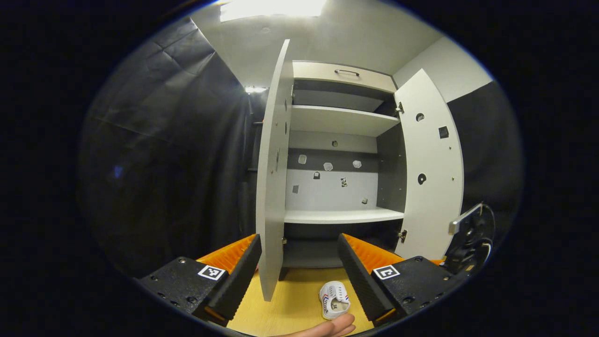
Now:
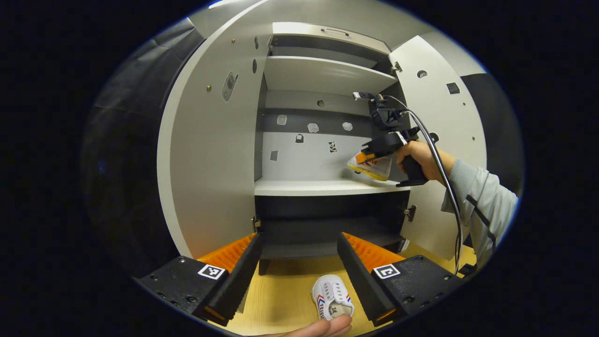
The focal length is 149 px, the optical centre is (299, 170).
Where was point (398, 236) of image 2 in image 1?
hidden
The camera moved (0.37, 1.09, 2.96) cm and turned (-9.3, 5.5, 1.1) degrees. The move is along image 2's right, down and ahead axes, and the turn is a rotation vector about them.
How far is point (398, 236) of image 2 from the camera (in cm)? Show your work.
Same point in image 1: hidden, so can't triangulate
Depth ≈ 39.1 cm
